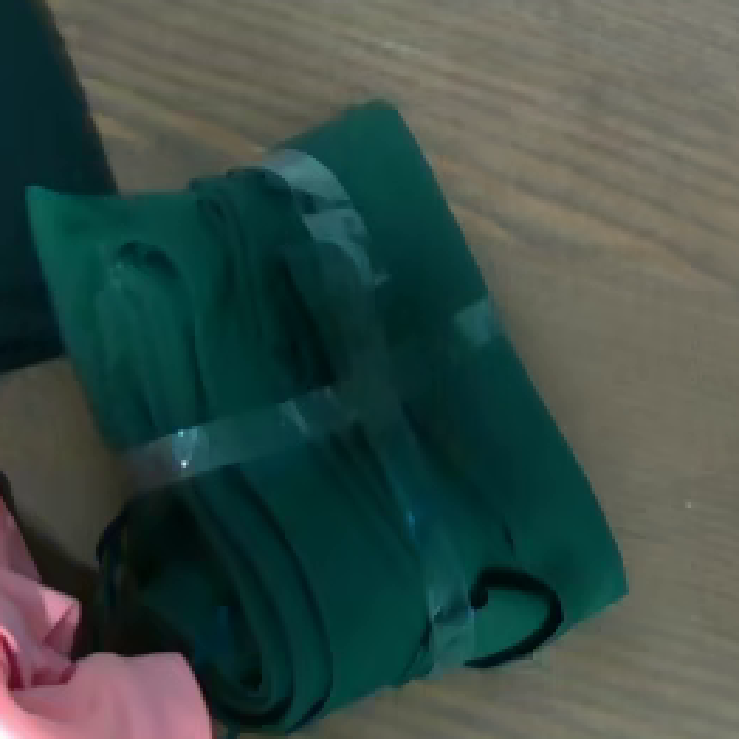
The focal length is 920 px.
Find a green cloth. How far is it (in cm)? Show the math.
Pixel: (212, 306)
Opposite edges: (256, 171), (386, 685)
Span in the image = sqrt((386 - 256)**2 + (685 - 171)**2) = 530 px
Actual span ~ 14.5 cm
Distance = focal length * actual span / span in the image = 920 * 14.5 / 530 = 25.2 cm
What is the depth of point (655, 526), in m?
0.304
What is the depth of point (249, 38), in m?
0.337
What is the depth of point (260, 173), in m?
0.262
